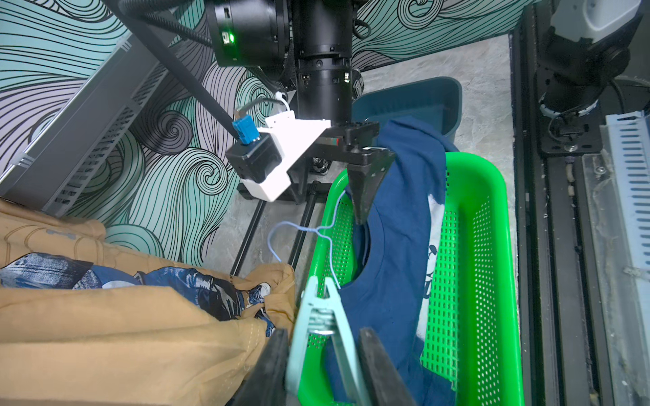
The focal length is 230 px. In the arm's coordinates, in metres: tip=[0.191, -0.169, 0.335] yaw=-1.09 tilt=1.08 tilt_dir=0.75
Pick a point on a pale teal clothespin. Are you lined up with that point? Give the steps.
Pale teal clothespin: at (316, 323)
Going straight down, the gripper lands at: (331, 337)
Error right in the image ≈ -0.008 m
Error up in the image ≈ 0.006 m
Image right, in the arm's axes = (cos(yaw), sin(yaw)) = (cos(-1.09), sin(-1.09)) = (0.462, -0.887)
Image up, in the arm's axes = (-sin(yaw), cos(yaw)) = (0.887, 0.462)
Move = error right × image right + error up × image up = -0.008 × (0.462, -0.887) + 0.006 × (0.887, 0.462) = (0.002, 0.010) m
Target = tip + move = (0.191, -0.169) + (0.002, 0.010) = (0.193, -0.159) m
Length of the move = √(0.002² + 0.010²) = 0.010 m
Lined up (within 0.02 m)? 0.010 < 0.02, so yes
